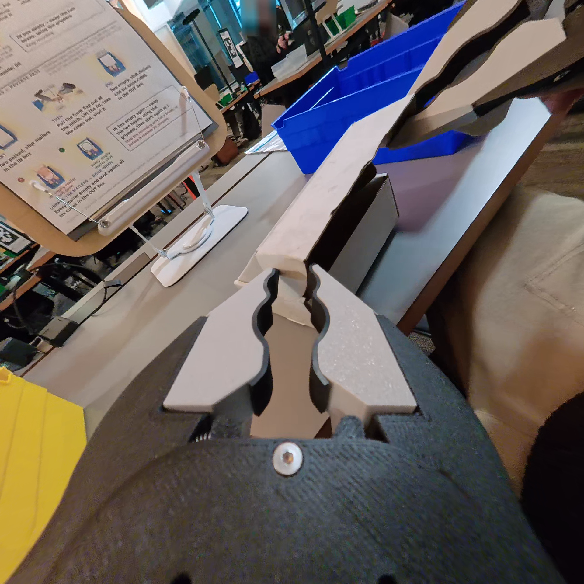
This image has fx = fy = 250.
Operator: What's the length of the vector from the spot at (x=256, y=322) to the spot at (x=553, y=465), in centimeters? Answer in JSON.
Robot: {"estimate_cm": 19.2}
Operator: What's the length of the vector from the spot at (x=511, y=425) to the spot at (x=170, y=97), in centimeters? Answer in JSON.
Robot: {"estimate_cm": 57.7}
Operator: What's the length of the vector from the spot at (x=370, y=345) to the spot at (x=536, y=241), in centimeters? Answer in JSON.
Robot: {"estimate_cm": 28.6}
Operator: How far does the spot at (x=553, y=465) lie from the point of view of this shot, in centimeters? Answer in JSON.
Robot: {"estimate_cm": 14.1}
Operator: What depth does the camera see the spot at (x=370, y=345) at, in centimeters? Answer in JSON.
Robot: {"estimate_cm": 8.2}
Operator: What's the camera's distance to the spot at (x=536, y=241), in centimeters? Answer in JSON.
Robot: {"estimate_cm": 24.9}
